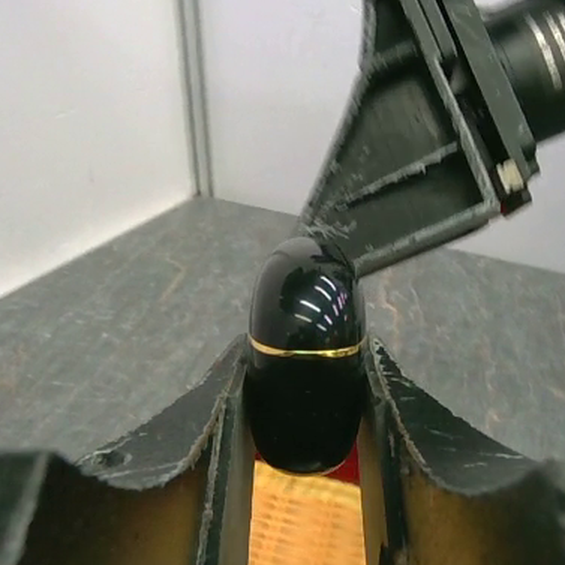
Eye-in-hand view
The span of the glossy black rounded bud along its longest direction is 50 millimetres.
